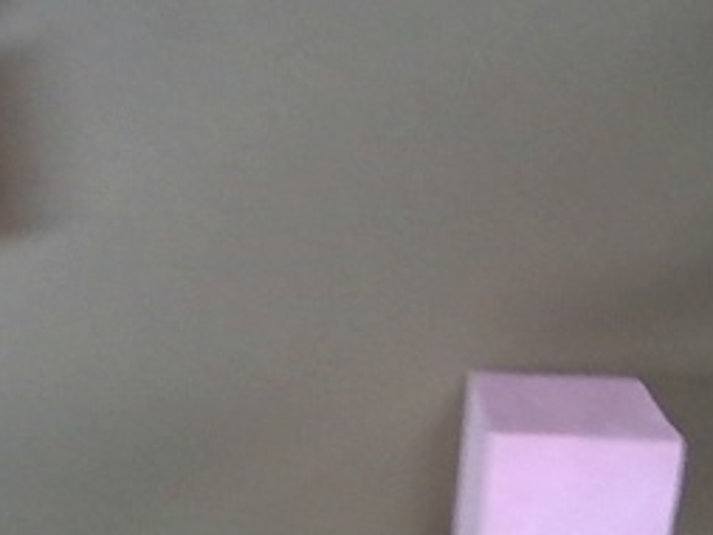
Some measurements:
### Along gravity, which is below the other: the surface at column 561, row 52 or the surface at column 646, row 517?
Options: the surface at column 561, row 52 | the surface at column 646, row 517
the surface at column 561, row 52

